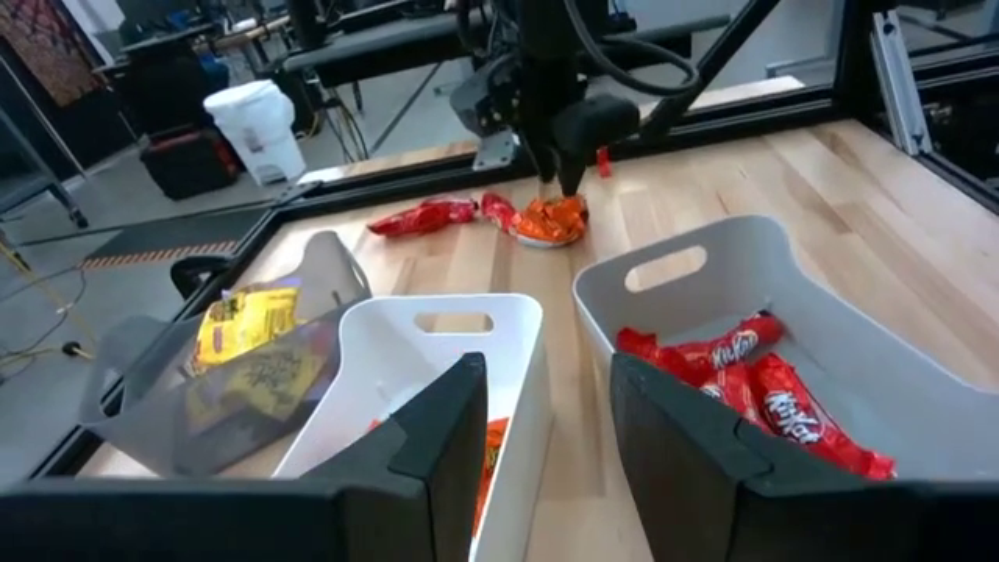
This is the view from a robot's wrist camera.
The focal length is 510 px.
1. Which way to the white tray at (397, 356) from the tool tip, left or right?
Confirmed: left.
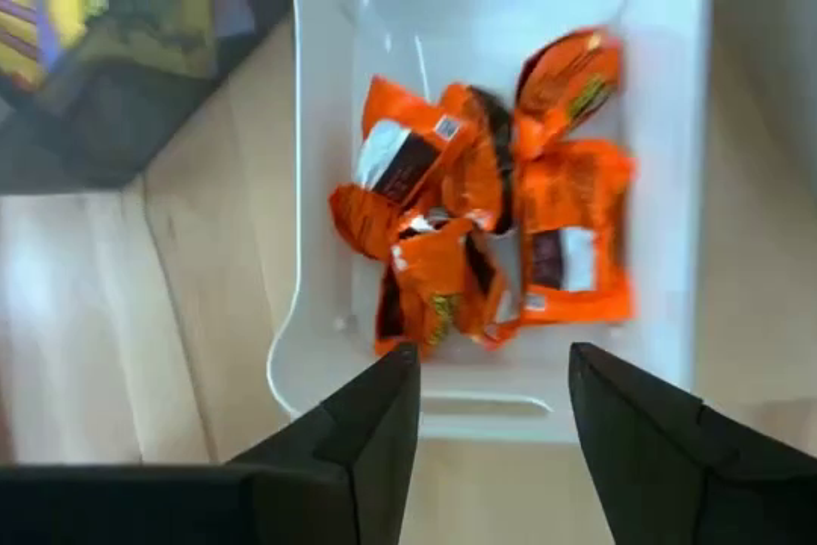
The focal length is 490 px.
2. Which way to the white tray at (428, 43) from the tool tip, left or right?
Confirmed: left.
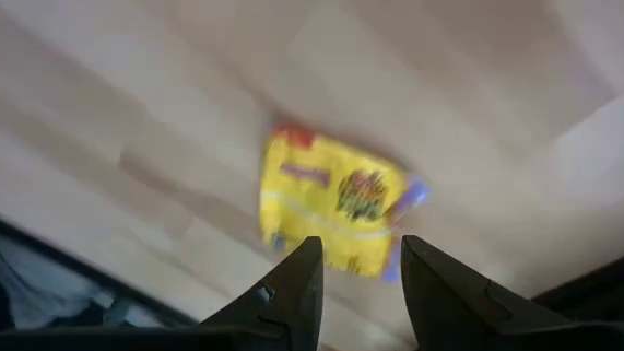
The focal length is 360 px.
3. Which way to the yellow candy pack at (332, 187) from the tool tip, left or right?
Confirmed: left.
